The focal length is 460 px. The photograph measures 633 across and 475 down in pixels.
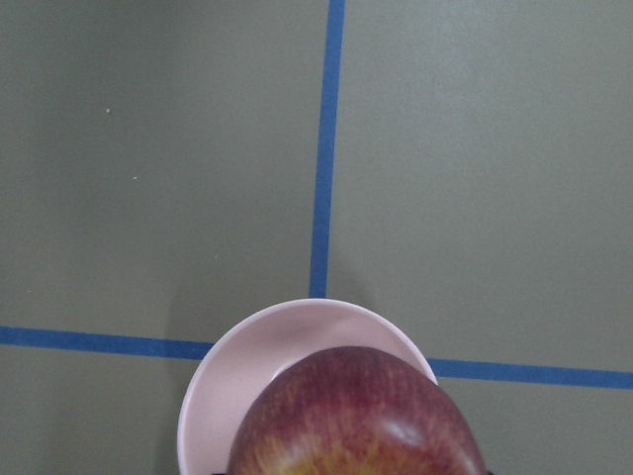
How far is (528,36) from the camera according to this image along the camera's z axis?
11.31 inches

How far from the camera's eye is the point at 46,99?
0.889 ft

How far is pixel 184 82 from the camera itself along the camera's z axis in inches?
10.87

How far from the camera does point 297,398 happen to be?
17.7 centimetres

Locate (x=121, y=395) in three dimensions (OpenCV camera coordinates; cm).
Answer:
(-11.0, 8.8, 25.9)

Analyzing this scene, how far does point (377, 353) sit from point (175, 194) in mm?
151

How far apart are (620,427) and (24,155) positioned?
387 millimetres

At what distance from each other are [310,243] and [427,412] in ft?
0.410

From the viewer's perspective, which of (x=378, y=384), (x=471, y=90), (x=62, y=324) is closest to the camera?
(x=378, y=384)

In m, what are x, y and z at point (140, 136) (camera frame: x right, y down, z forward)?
(-0.104, -0.061, 0.272)

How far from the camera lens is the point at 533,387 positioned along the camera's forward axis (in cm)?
27.2

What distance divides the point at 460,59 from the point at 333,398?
0.723 feet

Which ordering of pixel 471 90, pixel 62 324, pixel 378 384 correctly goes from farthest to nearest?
pixel 471 90 > pixel 62 324 > pixel 378 384

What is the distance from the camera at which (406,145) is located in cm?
27.9

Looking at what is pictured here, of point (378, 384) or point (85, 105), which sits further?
point (85, 105)

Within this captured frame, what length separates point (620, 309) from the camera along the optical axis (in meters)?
0.278

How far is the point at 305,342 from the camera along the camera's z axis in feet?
0.830

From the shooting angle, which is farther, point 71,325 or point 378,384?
point 71,325

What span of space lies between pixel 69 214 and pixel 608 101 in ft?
1.099

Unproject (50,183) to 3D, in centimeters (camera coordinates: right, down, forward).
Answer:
(-15.5, -3.3, 26.7)

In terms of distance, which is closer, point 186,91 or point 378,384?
point 378,384

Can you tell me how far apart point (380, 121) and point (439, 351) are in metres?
0.143

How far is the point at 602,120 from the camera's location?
286mm
